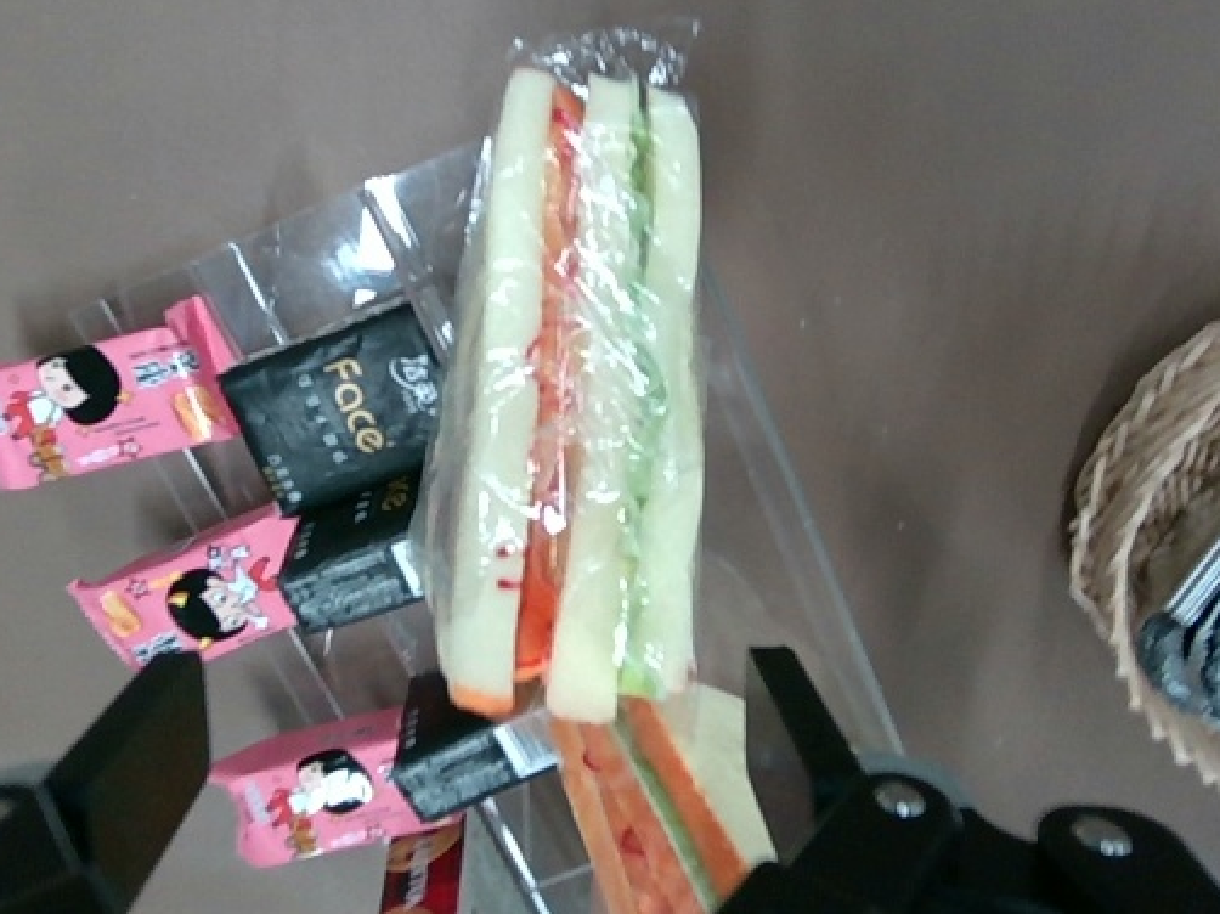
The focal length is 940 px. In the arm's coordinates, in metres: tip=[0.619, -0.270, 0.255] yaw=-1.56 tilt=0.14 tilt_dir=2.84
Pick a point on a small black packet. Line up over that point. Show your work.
Small black packet: pixel (334, 409)
Going straight down, the gripper lands at: (489, 628)
Offset right in the image ≈ -0.064 m
Offset up in the image ≈ -0.007 m (measured in the arm's xy plane; from this camera angle, the point appears above the landing spot)
Image right, in the arm's axes = (cos(yaw), sin(yaw)) = (cos(-1.56), sin(-1.56)) = (0.011, -1.000)
Image up, in the arm's axes = (-sin(yaw), cos(yaw)) = (1.000, 0.011)
Move = offset right × image right + offset up × image up = -0.064 × (0.011, -1.000) + (-0.007) × (1.000, 0.011) = (-0.008, 0.064) m
Target = tip + move = (0.619, -0.270) + (-0.008, 0.064) = (0.611, -0.206) m
Distance to move = √((-0.008)² + 0.064²) = 0.064 m
Lined up before moving (within 0.02 m)? 0.064 ≥ 0.02, so no
